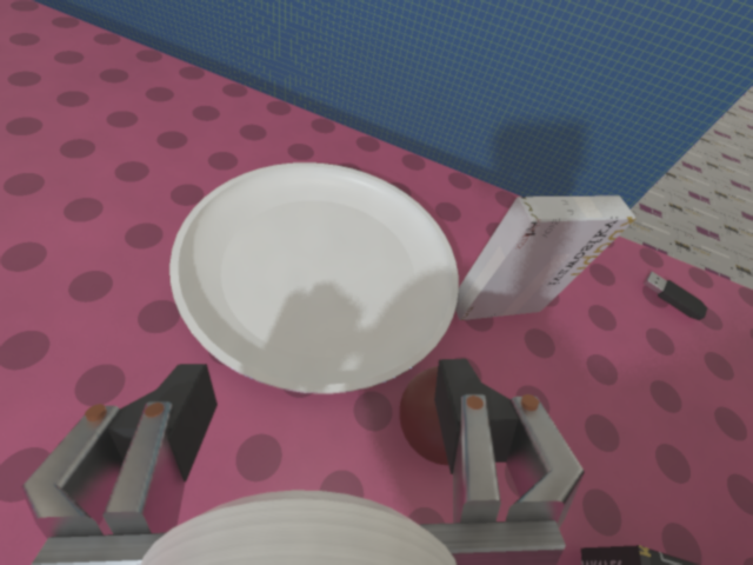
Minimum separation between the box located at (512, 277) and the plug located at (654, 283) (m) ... 0.094
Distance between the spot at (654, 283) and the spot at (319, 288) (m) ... 0.236
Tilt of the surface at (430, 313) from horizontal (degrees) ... 24
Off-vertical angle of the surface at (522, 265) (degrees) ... 0
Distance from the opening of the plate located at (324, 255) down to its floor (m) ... 0.013
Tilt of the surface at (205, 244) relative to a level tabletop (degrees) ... 23
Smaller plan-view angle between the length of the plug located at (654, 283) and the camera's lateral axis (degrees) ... 40
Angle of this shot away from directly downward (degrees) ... 37
